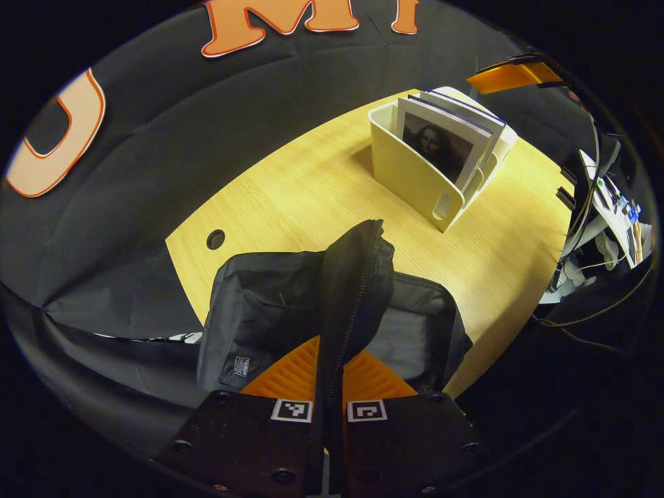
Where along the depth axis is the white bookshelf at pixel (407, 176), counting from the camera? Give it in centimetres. 38.8 cm
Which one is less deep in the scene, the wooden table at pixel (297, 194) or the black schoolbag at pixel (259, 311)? the black schoolbag
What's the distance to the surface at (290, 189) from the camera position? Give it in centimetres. 52.4 cm
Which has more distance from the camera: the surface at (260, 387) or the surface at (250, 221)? the surface at (250, 221)
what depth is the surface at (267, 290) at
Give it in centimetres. 36.4 cm
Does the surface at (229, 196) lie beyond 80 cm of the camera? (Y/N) N
